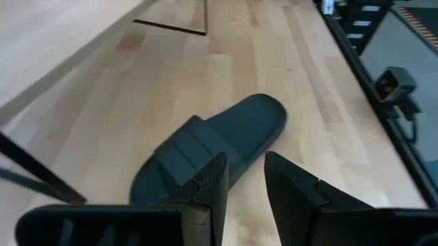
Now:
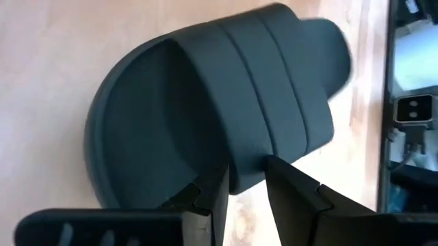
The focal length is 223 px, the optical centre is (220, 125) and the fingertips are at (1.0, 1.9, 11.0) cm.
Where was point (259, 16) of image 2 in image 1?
[185, 128]
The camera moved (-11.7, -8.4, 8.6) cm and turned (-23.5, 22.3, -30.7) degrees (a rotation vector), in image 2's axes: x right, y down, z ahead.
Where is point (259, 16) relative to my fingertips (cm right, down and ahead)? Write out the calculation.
Same point in image 1: (185, 128)
Lens distortion: small
Without the rotation = (185, 128) rotated by (23.5, -22.3, 30.7) degrees = (112, -24)
Parallax in x = 112 - 259 = -147 px
Pixels from centre = 112 - 220 = -108 px
Depth = (focal length × move right - pixels from centre × move ahead) / parallax = (223 × (-11.7) - (-108) × 8.6) / (-147) = (-2609.1 - (-928.8)) / (-147) = -1680.3 / (-147) = 11.4 cm
Right of the camera = (x - centre x) × depth / focal length = (259 - 220) × 11.4 / 223 = 2.0 cm
Down from the camera = (y - centre y) × depth / focal length = (16 - 125) × 11.4 / 223 = -5.6 cm
Offset = (right, down, depth) - fingertips = (2.0, -5.6, 11.4) - (1.0, 1.9, 11.0) = (1.0, -7.5, 0.4) cm
If I closed now, would that point be between the fingertips? no
